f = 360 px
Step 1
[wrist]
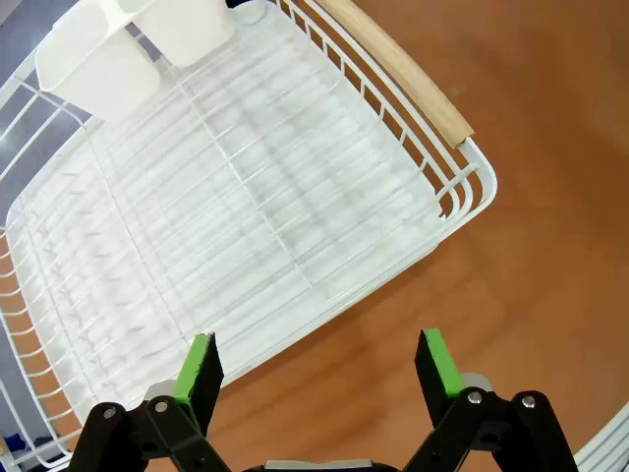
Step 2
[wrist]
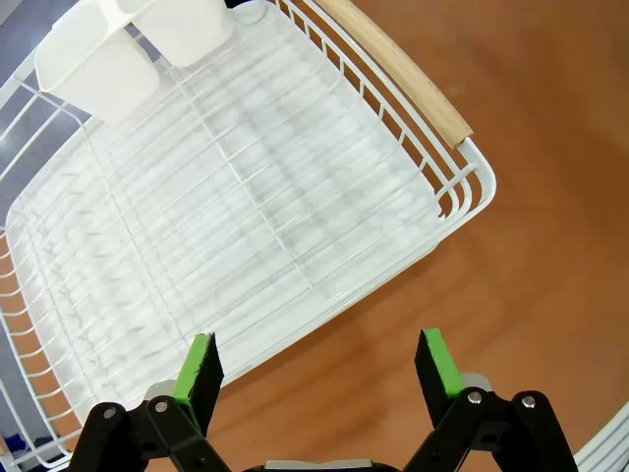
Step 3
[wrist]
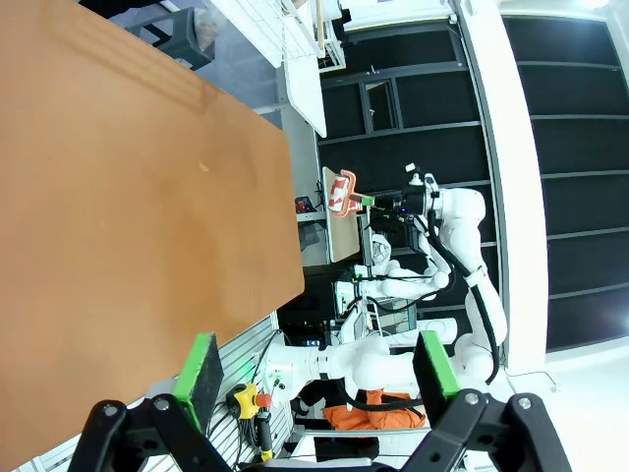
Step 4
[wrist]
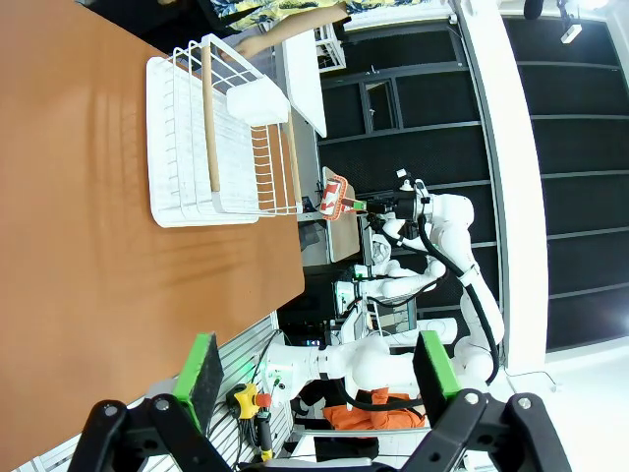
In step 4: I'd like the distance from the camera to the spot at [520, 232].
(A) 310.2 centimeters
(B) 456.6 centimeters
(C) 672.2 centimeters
(A)

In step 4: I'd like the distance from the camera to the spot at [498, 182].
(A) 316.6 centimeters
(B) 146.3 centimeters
(A)

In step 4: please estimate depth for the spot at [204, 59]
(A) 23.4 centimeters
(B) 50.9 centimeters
(B)

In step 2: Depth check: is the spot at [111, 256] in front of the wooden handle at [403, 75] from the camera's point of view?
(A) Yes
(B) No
(B)

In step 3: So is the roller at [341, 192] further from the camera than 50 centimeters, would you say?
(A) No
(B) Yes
(B)

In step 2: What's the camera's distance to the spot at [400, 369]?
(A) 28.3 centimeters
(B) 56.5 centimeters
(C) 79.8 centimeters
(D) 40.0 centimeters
(A)

